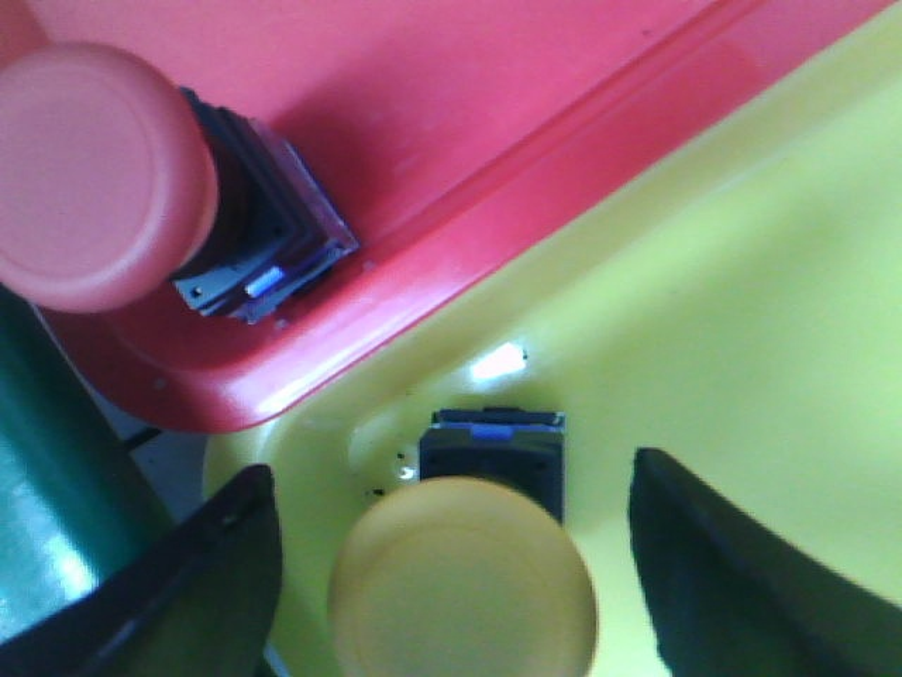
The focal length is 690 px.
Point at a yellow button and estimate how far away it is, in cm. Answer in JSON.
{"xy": [464, 581], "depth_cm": 9.5}
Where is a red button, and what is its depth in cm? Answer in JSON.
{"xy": [99, 175], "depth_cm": 9.8}
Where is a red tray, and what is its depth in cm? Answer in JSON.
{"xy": [465, 127], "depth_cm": 16.8}
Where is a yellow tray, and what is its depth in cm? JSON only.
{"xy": [733, 312], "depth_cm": 16.2}
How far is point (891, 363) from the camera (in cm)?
15.8
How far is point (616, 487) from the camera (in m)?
0.168
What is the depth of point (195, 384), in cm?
14.9
